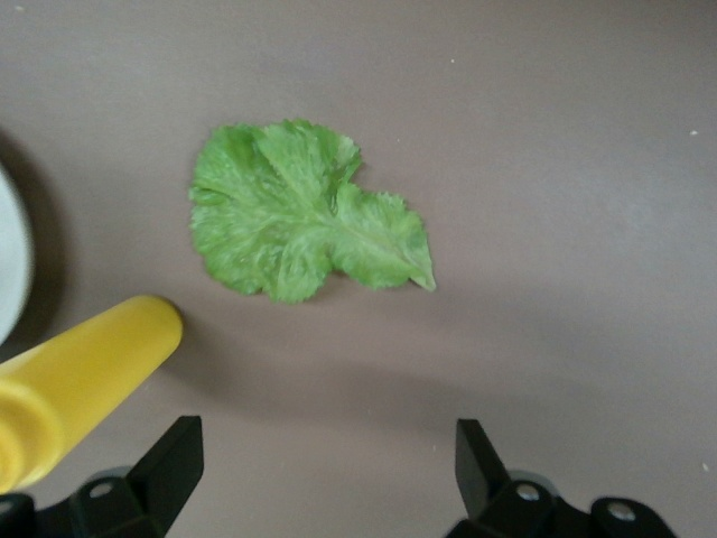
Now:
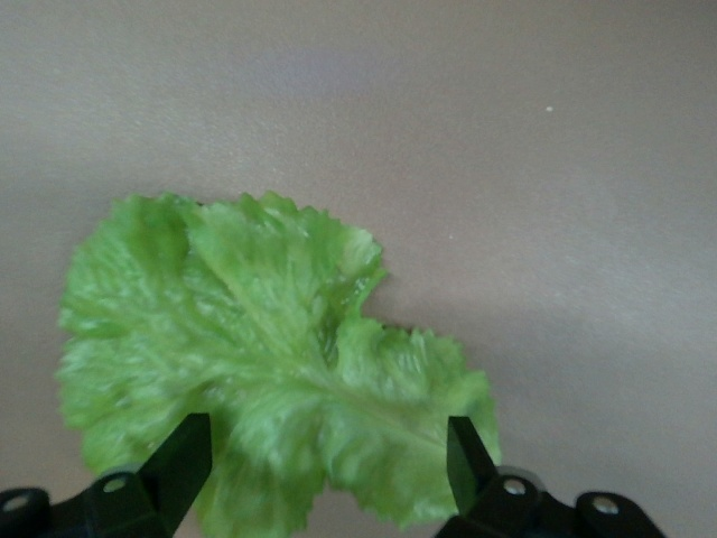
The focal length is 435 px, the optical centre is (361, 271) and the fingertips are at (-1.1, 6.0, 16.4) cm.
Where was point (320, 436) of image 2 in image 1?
[330, 249]
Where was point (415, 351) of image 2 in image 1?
[379, 204]
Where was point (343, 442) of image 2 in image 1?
[342, 251]
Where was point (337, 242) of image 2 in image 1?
[334, 144]
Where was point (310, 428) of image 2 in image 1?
[324, 245]
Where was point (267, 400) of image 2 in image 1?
[300, 233]
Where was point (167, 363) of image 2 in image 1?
[248, 215]
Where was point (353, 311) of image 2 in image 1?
[344, 182]
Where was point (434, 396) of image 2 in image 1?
[390, 228]
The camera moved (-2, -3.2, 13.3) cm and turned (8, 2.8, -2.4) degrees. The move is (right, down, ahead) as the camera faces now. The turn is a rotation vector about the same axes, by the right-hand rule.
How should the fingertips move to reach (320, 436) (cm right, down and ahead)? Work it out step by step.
Same point in image 1: (330, 249)
Lens distortion: small
Without the rotation = (330, 249) rotated by (-8, -2.8, 2.4) degrees = (308, 308)
Disparity in y = 308 − 436 = -128 px
Pixels from centre = 308 − 271 = 37 px
Depth = (focal length × move down − pixels from centre × move ahead) ÷ disparity = (435 × (-3.2) − 37 × 13.3) ÷ (-128) = (-1392 − 492.1) ÷ (-128) = -1884.1 ÷ (-128) = 14.7 cm
Right of the camera = (x − centre x) × depth ÷ focal length = (320 − 361) × 14.7 ÷ 435 = -1.4 cm
Down from the camera = (y − centre y) × depth ÷ focal length = (436 − 271) × 14.7 ÷ 435 = 5.6 cm
From the fingertips = (right, down, depth) − fingertips = (-1.4, 5.6, 14.7) − (-1.1, 6.0, 16.4) = (-0.3, -0.4, -1.7) cm
Between the fingers? yes
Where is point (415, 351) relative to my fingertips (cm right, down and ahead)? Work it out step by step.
Same point in image 1: (379, 204)
Lens distortion: small
Without the rotation = (379, 204) rotated by (-8, -2.8, 2.4) degrees = (359, 266)
Disparity in y = 266 − 351 = -85 px
Pixels from centre = 266 − 271 = -5 px
Depth = (focal length × move down − pixels from centre × move ahead) ÷ disparity = (435 × (-3.2) − (-5) × 13.3) ÷ (-85) = (-1392 − (-66.5)) ÷ (-85) = -1325.5 ÷ (-85) = 15.6 cm
Right of the camera = (x − centre x) × depth ÷ focal length = (415 − 361) × 15.6 ÷ 435 = 1.9 cm
Down from the camera = (y − centre y) × depth ÷ focal length = (351 − 271) × 15.6 ÷ 435 = 2.9 cm
From the fingertips = (right, down, depth) − fingertips = (1.9, 2.9, 15.6) − (-1.1, 6.0, 16.4) = (3.0, -3.1, -0.8) cm
Between the fingers? no
